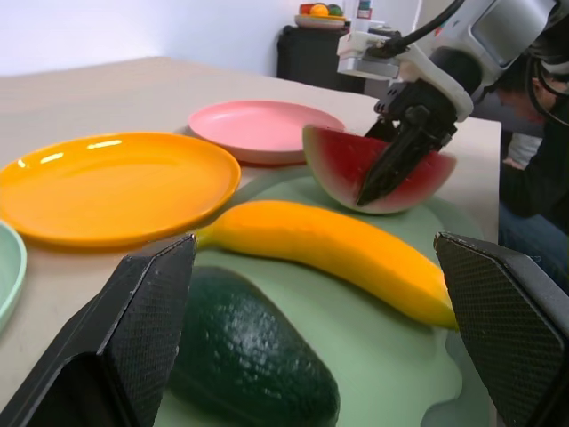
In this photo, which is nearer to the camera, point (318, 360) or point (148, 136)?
point (318, 360)

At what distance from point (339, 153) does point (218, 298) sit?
0.188 m

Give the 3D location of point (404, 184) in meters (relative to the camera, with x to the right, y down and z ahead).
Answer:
(0.098, -0.025, 0.286)

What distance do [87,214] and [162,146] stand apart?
0.131 m

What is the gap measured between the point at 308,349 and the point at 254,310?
0.028m

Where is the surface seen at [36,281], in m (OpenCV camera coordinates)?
(-0.154, 0.041, 0.215)

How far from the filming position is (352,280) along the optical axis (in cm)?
22.0

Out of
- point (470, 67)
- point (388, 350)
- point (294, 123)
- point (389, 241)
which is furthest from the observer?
point (294, 123)

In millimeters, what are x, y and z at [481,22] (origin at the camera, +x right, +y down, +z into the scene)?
(138, -135, 243)

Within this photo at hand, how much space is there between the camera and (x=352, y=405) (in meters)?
0.158

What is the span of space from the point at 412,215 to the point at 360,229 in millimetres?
104

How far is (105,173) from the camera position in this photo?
34.0cm

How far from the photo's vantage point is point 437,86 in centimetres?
25.7

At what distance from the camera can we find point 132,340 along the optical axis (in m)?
0.063

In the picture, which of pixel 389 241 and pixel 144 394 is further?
pixel 389 241

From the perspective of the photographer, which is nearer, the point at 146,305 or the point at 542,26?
the point at 146,305

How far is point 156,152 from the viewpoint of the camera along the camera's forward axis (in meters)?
0.377

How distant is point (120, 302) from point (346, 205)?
25.8 cm

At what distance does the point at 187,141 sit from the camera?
15.07 inches

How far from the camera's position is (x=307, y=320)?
0.657 ft

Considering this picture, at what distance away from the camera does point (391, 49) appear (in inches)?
9.72

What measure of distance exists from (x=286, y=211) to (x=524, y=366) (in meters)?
0.185

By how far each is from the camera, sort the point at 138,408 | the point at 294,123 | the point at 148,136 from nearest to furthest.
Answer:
the point at 138,408, the point at 148,136, the point at 294,123
